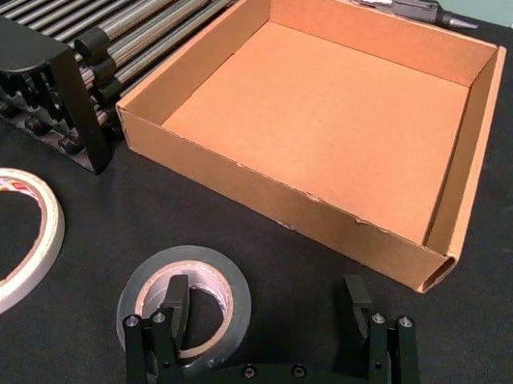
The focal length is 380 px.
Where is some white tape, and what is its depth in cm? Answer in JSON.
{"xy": [48, 224], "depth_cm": 20.5}
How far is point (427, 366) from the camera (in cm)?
17.8
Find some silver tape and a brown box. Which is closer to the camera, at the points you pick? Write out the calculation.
Silver tape: pixel (231, 287), depth ~ 17.9 cm
Brown box: pixel (231, 167), depth ~ 20.8 cm
Depths: 17.9 < 20.8
Closer: silver tape
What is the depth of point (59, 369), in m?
0.172
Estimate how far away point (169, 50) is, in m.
0.270
